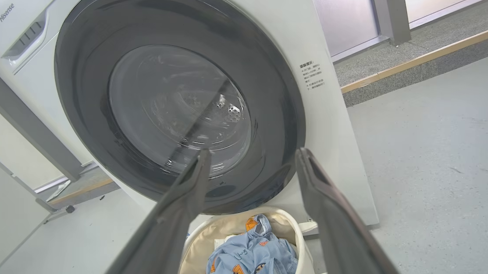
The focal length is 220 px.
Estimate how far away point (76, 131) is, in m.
0.434
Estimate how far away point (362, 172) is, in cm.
41.8
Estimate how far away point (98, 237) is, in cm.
105.3
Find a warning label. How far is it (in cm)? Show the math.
Position in the image: (311, 72)
Edges: (308, 62), (316, 87)
Apparent size = sqrt((316 - 308)**2 + (87 - 62)**2) = 26 px
Real size ~ 4.3 cm
Depth = focal length * real size / apparent size = 220 * 4.3 / 26 = 36.4 cm
